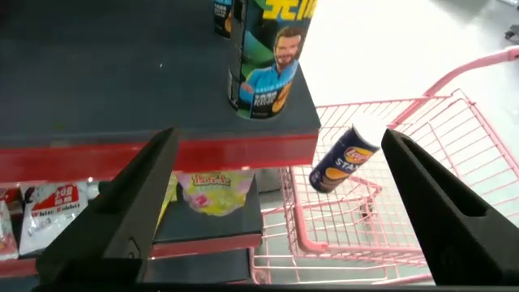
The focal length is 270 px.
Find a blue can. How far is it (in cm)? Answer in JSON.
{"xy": [342, 159], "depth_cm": 50.6}
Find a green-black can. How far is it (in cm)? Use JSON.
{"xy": [272, 56], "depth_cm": 20.9}
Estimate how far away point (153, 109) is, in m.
0.274
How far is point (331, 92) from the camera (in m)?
1.862
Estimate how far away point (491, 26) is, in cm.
263.1
